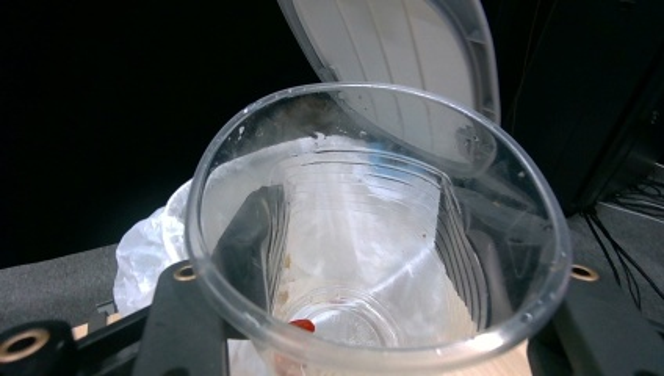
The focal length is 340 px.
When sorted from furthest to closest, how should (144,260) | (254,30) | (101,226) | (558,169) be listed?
(558,169)
(101,226)
(254,30)
(144,260)

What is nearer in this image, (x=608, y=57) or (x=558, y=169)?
(x=608, y=57)

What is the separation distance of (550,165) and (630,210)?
554 millimetres

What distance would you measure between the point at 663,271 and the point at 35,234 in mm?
2221

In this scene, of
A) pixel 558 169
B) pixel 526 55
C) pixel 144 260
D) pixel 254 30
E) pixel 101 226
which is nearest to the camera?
pixel 144 260

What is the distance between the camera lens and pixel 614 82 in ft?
3.819

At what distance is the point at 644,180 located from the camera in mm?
1751

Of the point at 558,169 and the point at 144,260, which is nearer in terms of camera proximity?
the point at 144,260

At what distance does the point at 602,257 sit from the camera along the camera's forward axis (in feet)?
4.497

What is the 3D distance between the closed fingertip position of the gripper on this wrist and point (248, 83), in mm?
930

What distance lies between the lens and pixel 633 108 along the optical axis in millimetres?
1189

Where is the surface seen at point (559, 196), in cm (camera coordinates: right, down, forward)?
(101.8, 4.0, 150.7)

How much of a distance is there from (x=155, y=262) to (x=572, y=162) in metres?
1.624

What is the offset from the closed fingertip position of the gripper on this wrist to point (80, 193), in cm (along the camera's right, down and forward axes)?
(-74.5, 1.1, 87.9)

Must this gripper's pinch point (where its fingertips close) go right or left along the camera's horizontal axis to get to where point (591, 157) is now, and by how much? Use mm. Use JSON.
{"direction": "right", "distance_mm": 1028}

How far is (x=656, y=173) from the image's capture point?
5.737 feet

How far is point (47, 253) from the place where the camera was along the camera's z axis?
1.098 m

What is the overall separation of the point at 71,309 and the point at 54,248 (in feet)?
0.729

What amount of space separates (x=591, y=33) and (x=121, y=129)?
1.482 m

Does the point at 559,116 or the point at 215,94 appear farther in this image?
the point at 559,116

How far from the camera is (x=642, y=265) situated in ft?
4.425

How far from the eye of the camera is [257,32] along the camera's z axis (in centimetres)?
89.2

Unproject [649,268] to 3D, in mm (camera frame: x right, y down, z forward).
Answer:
(1253, 320, 1335)

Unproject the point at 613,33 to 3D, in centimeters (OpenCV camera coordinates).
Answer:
(90.5, -49.5, 108.6)

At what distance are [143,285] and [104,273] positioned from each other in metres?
1.285

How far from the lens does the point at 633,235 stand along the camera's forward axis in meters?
1.483

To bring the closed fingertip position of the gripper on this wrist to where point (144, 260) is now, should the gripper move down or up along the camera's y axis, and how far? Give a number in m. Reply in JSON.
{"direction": "down", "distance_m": 0.045}
